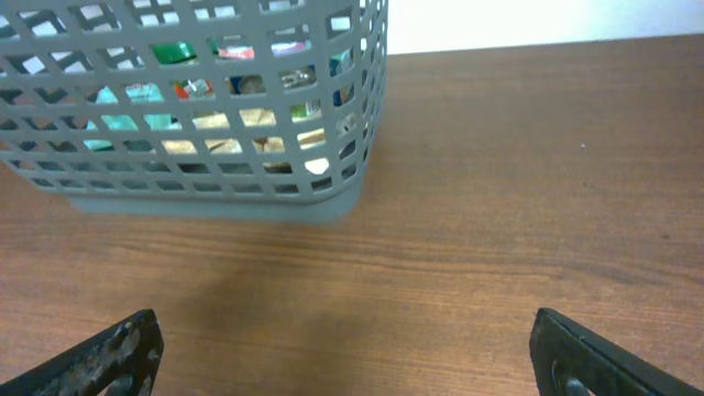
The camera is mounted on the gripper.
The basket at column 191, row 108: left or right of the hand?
left
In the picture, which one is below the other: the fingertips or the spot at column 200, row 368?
the spot at column 200, row 368
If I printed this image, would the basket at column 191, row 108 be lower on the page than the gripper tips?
no
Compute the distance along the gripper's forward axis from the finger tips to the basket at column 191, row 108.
0.159 m
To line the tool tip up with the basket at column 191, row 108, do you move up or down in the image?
up
